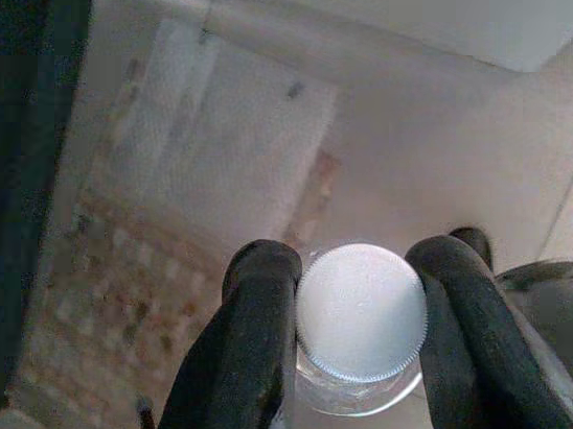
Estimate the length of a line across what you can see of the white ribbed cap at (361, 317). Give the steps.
Real size ~ 2.8 cm
Opposite edges: (361, 244), (361, 382)
Apparent size = 382 - 244 = 138 px
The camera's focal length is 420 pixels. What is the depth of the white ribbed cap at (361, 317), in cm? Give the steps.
Depth = focal length * real size / apparent size = 420 * 2.8 / 138 = 8.5 cm
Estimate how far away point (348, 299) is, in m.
0.085
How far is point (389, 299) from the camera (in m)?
0.085
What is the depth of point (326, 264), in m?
0.087
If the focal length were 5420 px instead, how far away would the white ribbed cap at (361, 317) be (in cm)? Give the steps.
Depth = focal length * real size / apparent size = 5420 * 2.8 / 138 = 110.0 cm
